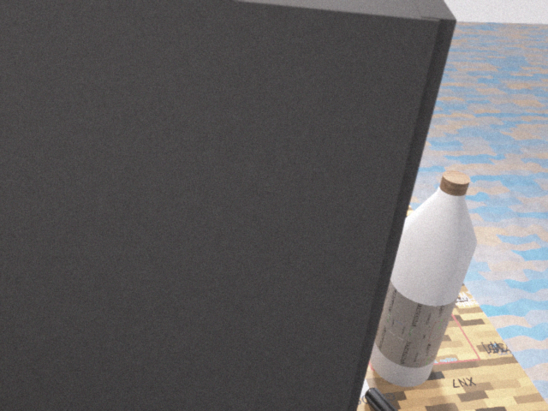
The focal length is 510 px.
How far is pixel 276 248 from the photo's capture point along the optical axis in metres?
0.314

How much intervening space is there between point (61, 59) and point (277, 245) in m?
0.158

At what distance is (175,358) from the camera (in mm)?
383

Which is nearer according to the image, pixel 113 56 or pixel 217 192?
pixel 113 56

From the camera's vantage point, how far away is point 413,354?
67.1 cm

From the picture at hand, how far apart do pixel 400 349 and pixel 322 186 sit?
1.506 feet

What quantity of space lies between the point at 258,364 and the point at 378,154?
0.620 ft

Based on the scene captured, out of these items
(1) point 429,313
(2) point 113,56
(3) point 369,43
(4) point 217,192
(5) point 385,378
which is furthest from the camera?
(5) point 385,378

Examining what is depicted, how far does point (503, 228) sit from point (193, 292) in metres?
2.089

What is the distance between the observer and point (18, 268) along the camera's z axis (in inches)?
13.94

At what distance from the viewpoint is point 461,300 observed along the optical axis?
2.820ft

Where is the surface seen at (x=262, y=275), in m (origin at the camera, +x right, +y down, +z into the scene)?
(-0.007, 0.045, 0.327)

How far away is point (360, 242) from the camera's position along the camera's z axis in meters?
0.303

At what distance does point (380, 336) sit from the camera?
698 mm

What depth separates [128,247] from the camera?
0.330 metres

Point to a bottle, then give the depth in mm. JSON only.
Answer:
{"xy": [425, 283], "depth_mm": 607}

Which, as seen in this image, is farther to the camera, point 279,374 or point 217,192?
point 279,374

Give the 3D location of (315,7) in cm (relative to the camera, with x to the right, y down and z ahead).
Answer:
(1.9, -9.2, 23.7)
